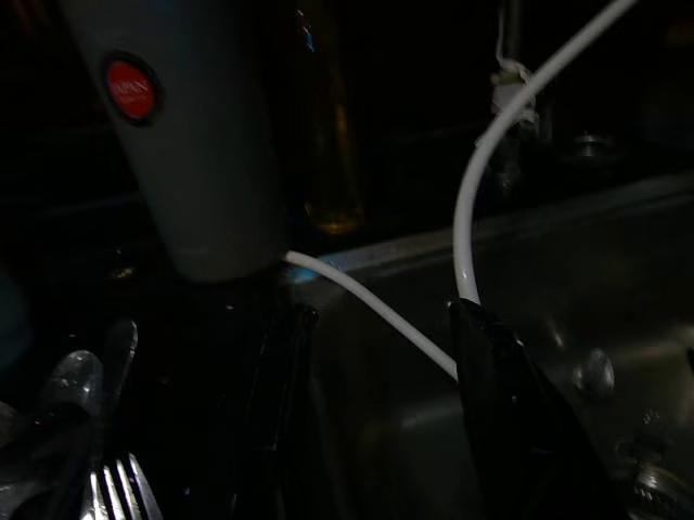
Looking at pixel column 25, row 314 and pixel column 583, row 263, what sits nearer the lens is pixel column 25, row 314.
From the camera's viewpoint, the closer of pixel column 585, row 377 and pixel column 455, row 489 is pixel column 455, row 489.
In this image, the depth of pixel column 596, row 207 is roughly 17 in.
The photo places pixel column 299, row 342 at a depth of 3 in.
